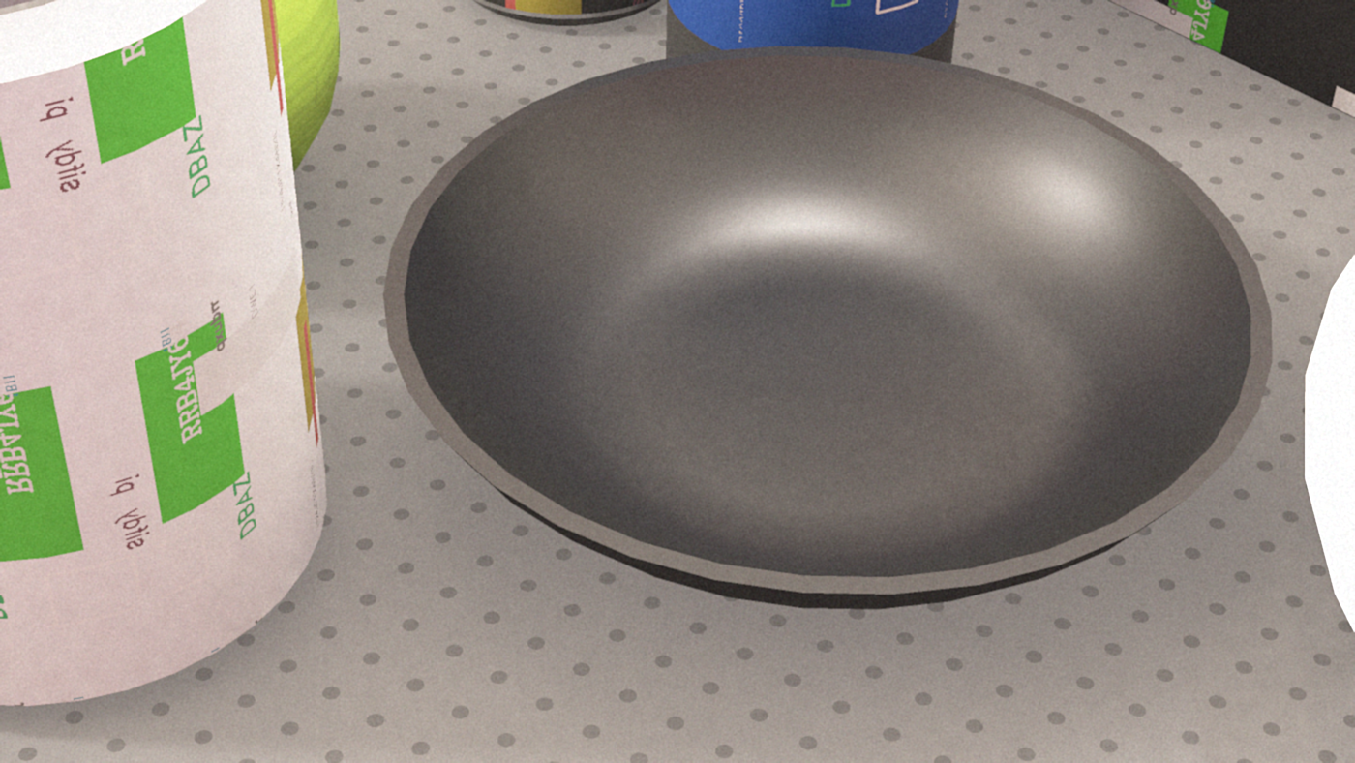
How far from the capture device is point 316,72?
371mm

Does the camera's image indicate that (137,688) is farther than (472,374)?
No

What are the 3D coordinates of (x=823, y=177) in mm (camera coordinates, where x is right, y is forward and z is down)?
(25, 389, -34)

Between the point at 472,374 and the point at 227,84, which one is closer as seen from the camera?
the point at 227,84

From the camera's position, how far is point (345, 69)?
43.2 cm

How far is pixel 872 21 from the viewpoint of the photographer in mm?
403

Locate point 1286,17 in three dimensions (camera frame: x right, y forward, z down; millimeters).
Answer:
(112, 426, -67)

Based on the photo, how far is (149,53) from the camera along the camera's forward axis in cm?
25.3

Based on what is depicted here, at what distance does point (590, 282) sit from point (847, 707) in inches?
3.63

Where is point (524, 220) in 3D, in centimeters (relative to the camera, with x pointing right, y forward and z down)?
(-2.5, 37.0, -2.6)

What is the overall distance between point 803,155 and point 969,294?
38 mm

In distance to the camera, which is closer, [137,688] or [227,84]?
[227,84]

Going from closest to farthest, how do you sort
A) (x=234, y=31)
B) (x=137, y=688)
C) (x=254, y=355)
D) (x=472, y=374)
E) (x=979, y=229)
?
(x=234, y=31) → (x=254, y=355) → (x=137, y=688) → (x=472, y=374) → (x=979, y=229)

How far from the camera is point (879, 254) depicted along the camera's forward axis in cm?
38.3

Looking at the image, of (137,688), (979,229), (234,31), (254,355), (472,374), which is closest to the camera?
(234,31)

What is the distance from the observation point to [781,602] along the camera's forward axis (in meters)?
0.300

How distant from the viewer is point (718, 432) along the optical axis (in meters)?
0.349

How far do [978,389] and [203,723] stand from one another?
5.06 inches

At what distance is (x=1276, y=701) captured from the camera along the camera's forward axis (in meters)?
0.315

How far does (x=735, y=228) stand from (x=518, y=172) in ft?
0.127

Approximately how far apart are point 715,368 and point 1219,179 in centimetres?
10.8

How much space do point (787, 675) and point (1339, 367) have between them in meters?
0.094

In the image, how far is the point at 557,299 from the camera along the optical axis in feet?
1.204
